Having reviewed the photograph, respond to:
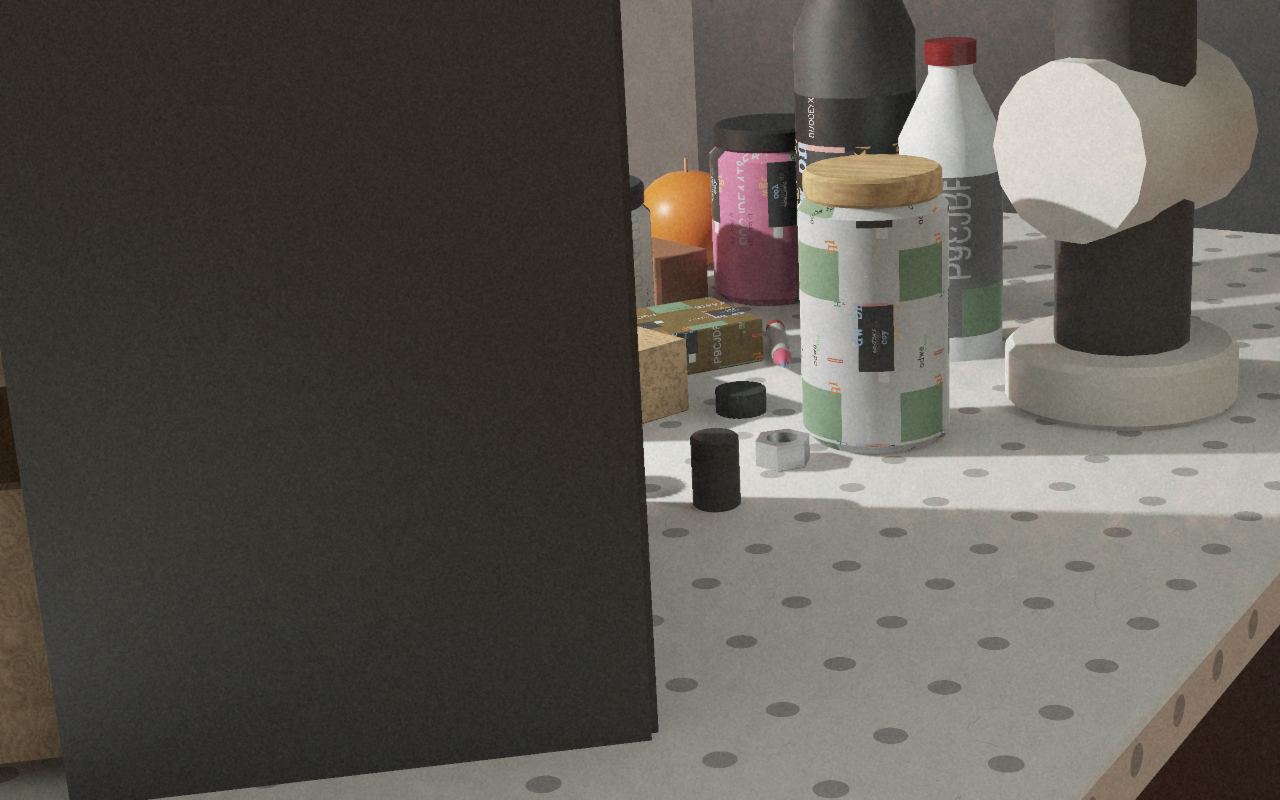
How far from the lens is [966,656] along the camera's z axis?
2.589 ft

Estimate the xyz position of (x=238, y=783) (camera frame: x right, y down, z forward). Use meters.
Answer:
(-0.145, 0.139, 0.713)

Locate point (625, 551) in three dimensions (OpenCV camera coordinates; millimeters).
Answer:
(-5, 55, 710)

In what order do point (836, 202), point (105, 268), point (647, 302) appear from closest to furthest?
point (105, 268), point (836, 202), point (647, 302)

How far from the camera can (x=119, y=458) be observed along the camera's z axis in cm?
67.2

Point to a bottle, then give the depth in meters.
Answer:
(970, 189), 1.150 meters

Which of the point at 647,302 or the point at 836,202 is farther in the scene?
the point at 647,302

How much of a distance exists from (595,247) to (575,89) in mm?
55

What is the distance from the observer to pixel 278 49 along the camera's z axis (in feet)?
2.101

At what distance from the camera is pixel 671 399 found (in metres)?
1.105

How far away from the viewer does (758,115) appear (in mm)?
1351

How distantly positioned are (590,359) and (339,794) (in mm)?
181

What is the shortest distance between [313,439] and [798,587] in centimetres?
26.8

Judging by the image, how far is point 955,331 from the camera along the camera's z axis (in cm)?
117.5

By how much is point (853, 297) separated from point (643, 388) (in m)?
0.147

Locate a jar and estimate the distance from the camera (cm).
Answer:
[755, 209], 130.2 cm

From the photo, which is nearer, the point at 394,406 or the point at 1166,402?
the point at 394,406

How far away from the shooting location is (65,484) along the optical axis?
2.202 ft

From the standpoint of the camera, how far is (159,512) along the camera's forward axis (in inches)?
26.74
